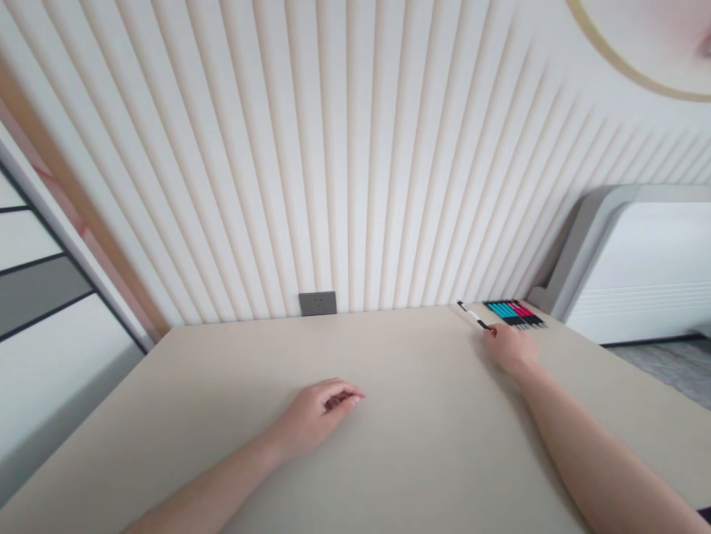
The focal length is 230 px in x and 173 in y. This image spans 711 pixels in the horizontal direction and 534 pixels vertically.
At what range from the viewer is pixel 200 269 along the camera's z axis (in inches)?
19.60

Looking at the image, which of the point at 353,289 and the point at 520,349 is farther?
the point at 353,289

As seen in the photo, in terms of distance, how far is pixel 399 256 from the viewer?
1.783ft

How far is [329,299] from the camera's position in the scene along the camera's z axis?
587 millimetres

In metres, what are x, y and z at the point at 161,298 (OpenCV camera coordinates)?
(-0.438, 0.093, 0.539)

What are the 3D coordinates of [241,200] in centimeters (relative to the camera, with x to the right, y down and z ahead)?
(-20.4, -15.9, 42.1)

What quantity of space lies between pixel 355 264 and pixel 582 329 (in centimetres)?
109.2

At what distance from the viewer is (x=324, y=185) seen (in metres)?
0.422

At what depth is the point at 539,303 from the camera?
0.651 m

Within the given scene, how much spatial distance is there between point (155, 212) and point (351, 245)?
0.360 meters

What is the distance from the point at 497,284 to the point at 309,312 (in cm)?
51.3

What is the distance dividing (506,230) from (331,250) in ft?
1.351

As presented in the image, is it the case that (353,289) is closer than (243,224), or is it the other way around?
(243,224)

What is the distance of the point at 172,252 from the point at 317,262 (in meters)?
0.282

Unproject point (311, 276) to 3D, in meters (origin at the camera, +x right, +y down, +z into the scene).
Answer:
(-0.100, 0.028, 0.540)

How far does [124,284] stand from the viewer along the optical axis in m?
0.503

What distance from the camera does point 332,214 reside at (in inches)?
18.11

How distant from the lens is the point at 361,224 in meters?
0.480

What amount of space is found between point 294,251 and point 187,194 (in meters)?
0.221

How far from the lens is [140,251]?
461 millimetres
